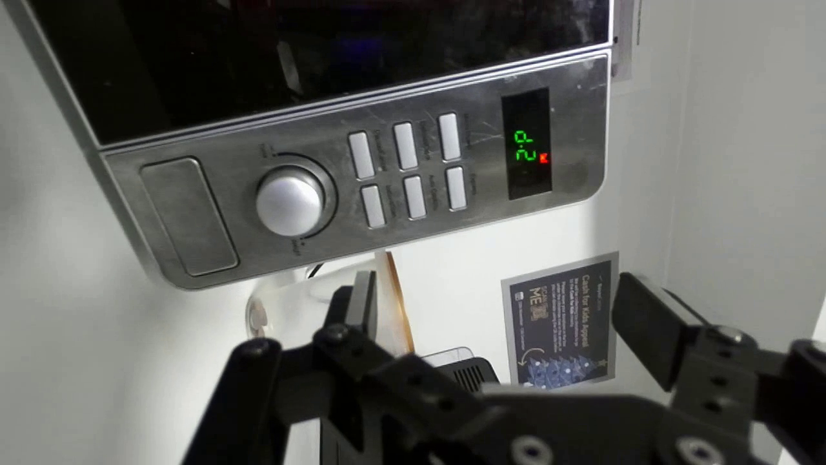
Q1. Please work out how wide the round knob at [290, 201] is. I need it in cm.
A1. 3 cm

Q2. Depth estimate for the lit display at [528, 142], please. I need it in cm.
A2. 24 cm

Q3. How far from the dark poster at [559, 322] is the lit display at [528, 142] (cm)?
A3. 79 cm

